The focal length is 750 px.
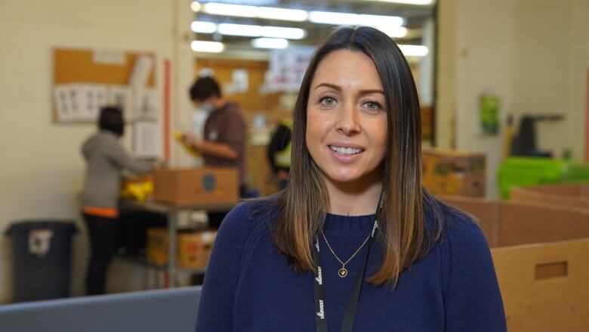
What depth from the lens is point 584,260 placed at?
177 cm

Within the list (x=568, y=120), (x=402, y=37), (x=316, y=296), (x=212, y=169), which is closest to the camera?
(x=316, y=296)

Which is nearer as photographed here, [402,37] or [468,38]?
[468,38]

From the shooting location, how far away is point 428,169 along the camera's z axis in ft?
15.3

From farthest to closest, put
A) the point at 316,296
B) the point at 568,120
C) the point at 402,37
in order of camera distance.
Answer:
the point at 402,37, the point at 568,120, the point at 316,296

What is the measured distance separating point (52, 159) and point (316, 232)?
15.7 ft

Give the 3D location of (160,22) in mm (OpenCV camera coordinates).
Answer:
(-1110, -1188, 6176)

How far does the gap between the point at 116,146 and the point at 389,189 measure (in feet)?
13.4

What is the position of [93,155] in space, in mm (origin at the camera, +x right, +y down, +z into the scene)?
(-1417, -74, 5250)

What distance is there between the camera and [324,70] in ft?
4.64

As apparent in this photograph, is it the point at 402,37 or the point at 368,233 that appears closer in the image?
the point at 368,233

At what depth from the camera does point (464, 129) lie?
7.78 metres

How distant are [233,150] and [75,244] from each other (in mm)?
1632

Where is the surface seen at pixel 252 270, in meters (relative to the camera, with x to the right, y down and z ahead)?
(-0.08, 0.20, 1.41)

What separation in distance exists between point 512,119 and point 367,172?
700 cm

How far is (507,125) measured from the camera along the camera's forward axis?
316 inches

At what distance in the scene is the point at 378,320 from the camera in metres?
1.32

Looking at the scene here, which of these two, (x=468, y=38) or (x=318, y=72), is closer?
(x=318, y=72)

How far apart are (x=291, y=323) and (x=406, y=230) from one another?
10.6 inches

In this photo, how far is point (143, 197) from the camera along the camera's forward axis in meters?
5.50

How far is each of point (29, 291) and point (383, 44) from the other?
4.60 m

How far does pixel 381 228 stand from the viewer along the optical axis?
1.41 metres

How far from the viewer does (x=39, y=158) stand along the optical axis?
5.78 m
